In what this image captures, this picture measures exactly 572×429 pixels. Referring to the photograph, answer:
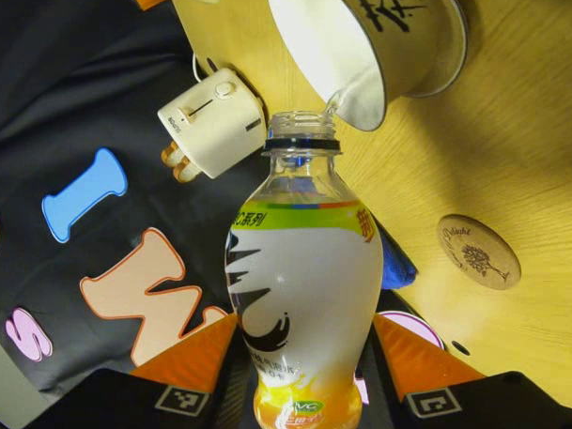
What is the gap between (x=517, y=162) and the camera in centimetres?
12.3

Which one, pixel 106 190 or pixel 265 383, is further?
pixel 106 190

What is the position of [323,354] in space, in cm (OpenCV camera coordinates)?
(1.2, 5.7, 9.6)

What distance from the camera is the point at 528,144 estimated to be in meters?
0.109

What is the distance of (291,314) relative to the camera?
93 millimetres

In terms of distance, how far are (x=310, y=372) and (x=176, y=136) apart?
410 mm

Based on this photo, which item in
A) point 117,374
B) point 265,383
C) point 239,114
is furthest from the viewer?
point 239,114

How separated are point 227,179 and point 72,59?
62.9cm

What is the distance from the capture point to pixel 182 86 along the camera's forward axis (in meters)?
0.735

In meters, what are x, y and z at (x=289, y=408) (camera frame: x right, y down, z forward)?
(0.000, 0.094, 0.102)

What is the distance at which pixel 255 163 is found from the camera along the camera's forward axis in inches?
26.34

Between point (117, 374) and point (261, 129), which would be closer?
point (117, 374)

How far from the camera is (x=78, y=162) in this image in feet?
2.236

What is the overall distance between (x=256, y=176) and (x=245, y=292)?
579 millimetres

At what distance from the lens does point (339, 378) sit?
0.101 meters

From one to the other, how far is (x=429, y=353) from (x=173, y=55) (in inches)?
35.78

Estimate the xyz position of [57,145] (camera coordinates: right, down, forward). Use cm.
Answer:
(-66.3, -21.0, 65.7)

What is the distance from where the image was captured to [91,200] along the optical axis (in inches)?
25.17

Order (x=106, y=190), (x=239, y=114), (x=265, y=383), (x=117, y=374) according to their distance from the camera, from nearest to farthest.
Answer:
(x=117, y=374) < (x=265, y=383) < (x=239, y=114) < (x=106, y=190)

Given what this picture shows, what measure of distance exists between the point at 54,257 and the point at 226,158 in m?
0.583

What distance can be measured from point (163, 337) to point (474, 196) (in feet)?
2.098

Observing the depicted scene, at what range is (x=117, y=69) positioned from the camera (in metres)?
0.648

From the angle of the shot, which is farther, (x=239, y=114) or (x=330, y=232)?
(x=239, y=114)
